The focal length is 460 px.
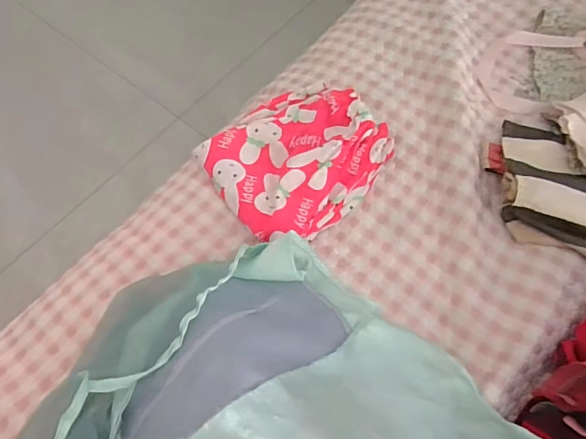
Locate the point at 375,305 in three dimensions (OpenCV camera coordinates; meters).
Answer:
(0.087, 0.093, 0.498)

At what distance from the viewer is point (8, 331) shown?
49.2 centimetres

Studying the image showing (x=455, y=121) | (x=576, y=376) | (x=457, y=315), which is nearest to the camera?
(x=576, y=376)

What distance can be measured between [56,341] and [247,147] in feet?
1.005

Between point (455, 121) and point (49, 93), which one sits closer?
point (455, 121)

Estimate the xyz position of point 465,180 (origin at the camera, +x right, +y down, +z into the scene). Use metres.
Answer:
(0.201, -0.046, 0.558)

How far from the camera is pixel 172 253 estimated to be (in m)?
0.511

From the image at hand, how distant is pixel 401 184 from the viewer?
577mm

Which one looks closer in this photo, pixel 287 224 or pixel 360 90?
pixel 287 224

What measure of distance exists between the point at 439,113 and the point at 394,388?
14.07 inches

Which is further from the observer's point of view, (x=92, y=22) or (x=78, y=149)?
(x=92, y=22)

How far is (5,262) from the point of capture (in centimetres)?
97.4

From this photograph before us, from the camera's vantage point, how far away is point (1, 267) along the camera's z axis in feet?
3.178

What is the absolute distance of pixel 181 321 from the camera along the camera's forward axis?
15.14 inches

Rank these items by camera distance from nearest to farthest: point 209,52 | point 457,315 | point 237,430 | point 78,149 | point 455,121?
point 237,430
point 457,315
point 455,121
point 78,149
point 209,52

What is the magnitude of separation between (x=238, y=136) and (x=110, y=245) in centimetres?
20.4

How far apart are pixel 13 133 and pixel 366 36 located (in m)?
0.910

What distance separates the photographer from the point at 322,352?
428 mm

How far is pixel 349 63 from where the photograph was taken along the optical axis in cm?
65.9

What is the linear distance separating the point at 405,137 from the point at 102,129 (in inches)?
33.17

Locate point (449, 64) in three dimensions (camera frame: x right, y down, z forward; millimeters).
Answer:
(204, -204, 626)

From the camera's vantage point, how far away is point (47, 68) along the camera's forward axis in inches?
48.46

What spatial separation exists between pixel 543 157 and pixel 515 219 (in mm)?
95
